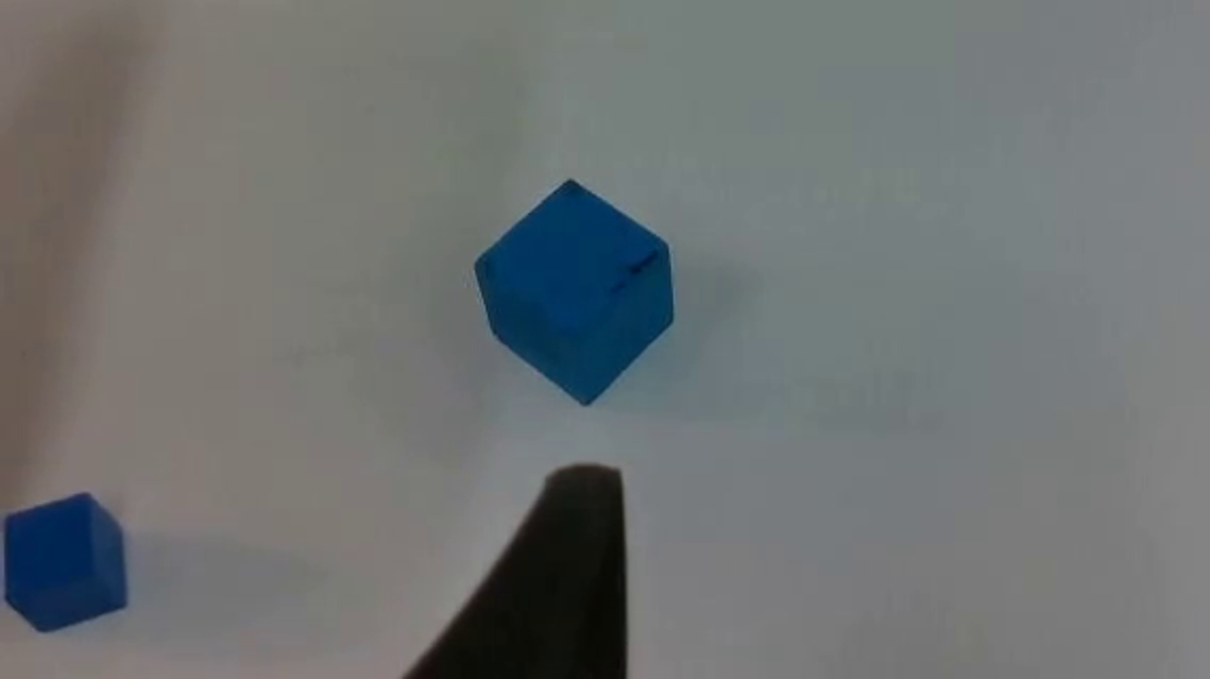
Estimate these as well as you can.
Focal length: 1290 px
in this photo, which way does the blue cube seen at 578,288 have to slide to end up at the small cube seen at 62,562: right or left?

left

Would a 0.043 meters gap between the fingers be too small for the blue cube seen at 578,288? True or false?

True

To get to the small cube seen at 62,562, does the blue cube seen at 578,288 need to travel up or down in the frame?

down

